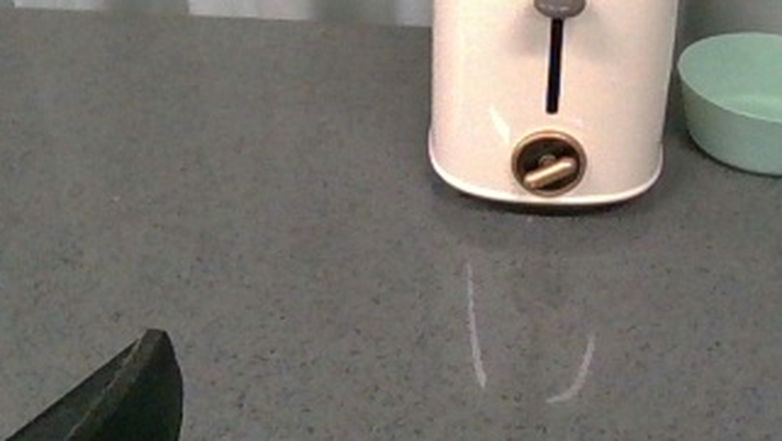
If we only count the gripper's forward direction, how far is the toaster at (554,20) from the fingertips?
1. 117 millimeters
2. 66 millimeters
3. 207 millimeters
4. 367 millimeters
4.

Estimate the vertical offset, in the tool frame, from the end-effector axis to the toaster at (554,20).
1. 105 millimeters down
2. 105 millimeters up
1.

